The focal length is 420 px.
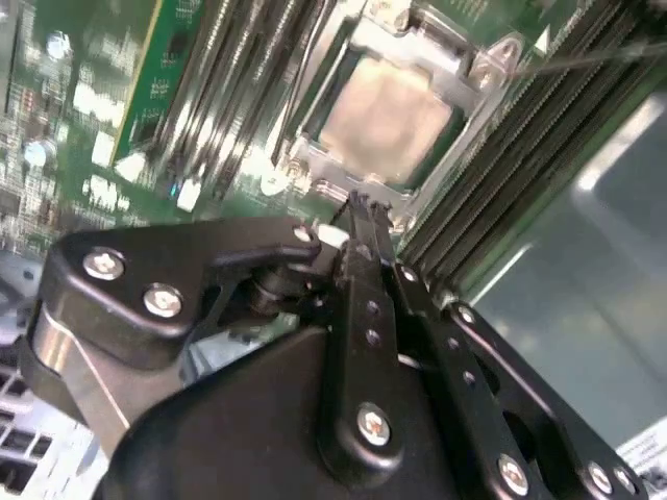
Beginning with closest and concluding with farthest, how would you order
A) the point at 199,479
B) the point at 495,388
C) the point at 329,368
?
the point at 199,479 → the point at 329,368 → the point at 495,388

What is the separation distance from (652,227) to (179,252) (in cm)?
16.2

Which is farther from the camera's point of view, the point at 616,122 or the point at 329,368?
the point at 616,122

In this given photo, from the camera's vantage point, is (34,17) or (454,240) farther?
(454,240)

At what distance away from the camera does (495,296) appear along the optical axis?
20.6cm

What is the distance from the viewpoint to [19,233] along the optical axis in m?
0.196

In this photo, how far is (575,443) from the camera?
0.277ft

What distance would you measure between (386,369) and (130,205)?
159 millimetres

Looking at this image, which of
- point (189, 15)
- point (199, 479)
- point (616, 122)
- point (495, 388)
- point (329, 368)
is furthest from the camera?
point (616, 122)

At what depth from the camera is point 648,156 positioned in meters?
0.164

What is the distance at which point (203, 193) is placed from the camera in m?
0.173

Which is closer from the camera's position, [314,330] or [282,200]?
[314,330]

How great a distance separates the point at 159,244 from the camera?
0.082 metres

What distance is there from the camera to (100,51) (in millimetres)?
154

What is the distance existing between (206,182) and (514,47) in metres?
0.133

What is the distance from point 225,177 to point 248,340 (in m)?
0.108

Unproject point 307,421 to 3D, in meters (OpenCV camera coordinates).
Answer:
(-0.004, 0.027, 0.065)

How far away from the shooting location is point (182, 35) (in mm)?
138

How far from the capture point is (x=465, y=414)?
2.88 inches

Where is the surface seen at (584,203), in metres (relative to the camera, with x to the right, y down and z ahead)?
(0.111, -0.020, 0.180)

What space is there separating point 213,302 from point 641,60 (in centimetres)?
18.2

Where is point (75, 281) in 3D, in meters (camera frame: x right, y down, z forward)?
(-0.040, 0.005, 0.064)

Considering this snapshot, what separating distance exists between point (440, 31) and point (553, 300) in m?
0.117
